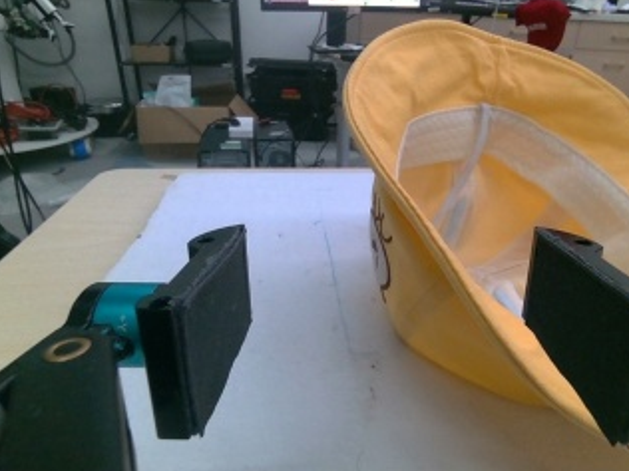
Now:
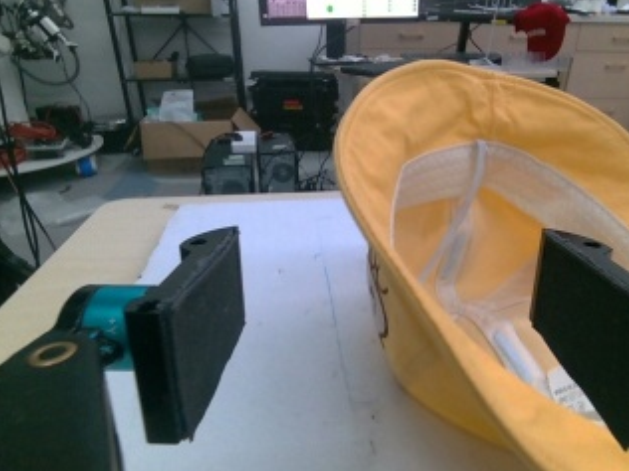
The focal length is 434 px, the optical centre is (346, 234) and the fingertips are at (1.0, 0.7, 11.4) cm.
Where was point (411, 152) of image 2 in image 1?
[417, 109]
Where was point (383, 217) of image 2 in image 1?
[390, 166]
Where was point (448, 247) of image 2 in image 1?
[449, 212]
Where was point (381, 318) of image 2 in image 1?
[383, 271]
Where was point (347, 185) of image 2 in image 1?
[356, 127]
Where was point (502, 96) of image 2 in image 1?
[508, 61]
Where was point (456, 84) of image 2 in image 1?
[463, 46]
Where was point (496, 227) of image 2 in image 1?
[497, 195]
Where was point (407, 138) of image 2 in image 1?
[413, 94]
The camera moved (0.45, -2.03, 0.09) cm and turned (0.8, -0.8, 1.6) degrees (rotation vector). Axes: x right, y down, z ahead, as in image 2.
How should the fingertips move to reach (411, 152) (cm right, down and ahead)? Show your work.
Match in image 1: (417, 109)
Lens distortion: small
Without the rotation = (417, 109) rotated by (-0.8, 0.8, -1.6) degrees = (420, 113)
Shift in y = 113 − 152 = -39 px
Pixels from centre = 113 − 234 = -121 px
Depth = (focal length × move down − pixels from centre × move ahead) / shift = (434 × (-2.03) − (-121) × 0.09) / (-39) = (-881.02 − (-10.89)) / (-39) = -870.13 / (-39) = 22.3 cm
Right of the camera = (x − centre x) × depth / focal length = (411 − 346) × 22.3 / 434 = 3.3 cm
Down from the camera = (y − centre y) × depth / focal length = (152 − 234) × 22.3 / 434 = -4.2 cm
Offset = (right, down, depth) − fingertips = (3.3, -4.2, 22.3) − (1.0, 0.7, 11.4) = (2.3, -4.9, 10.9) cm
Would the fingertips close on that exact spot? no
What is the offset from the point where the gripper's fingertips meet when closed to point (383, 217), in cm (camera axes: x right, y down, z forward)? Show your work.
Match in image 1: (390, 166)
Lens distortion: small
Without the rotation = (390, 166) rotated by (-0.8, 0.8, -1.6) degrees = (394, 171)
Shift in y = 171 − 217 = -46 px
Pixels from centre = 171 − 234 = -63 px
Depth = (focal length × move down − pixels from centre × move ahead) / shift = (434 × (-2.03) − (-63) × 0.09) / (-46) = (-881.02 − (-5.67)) / (-46) = -875.35 / (-46) = 19.0 cm
Right of the camera = (x − centre x) × depth / focal length = (383 − 346) × 19.0 / 434 = 1.6 cm
Down from the camera = (y − centre y) × depth / focal length = (217 − 234) × 19.0 / 434 = -0.7 cm
Offset = (right, down, depth) − fingertips = (1.6, -0.7, 19.0) − (1.0, 0.7, 11.4) = (0.6, -1.4, 7.6) cm
Would the fingertips close on that exact spot? no
